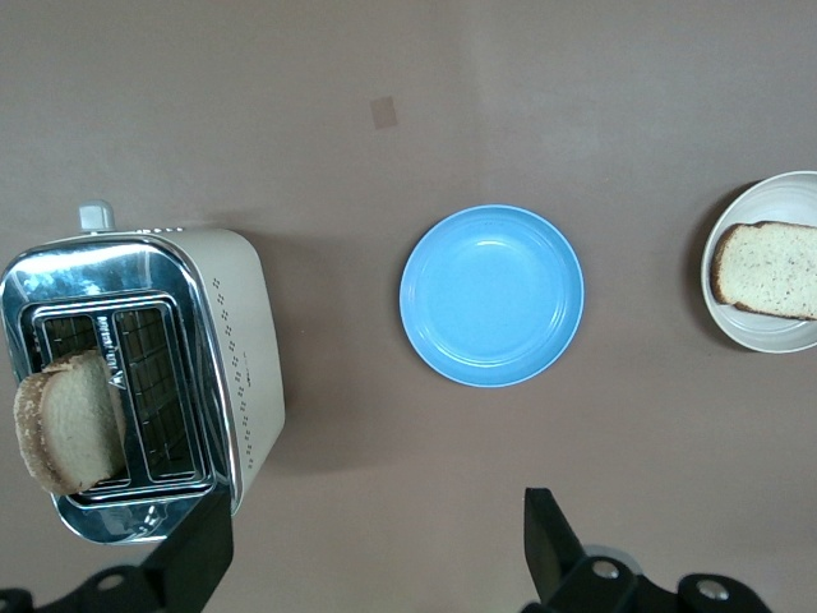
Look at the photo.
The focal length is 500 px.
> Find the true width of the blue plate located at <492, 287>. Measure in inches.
Around 7.8in.
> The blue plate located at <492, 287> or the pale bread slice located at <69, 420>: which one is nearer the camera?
The pale bread slice.
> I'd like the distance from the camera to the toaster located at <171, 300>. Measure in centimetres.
Around 36.3cm.
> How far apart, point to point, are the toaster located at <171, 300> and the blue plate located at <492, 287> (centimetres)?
Around 32.2cm.
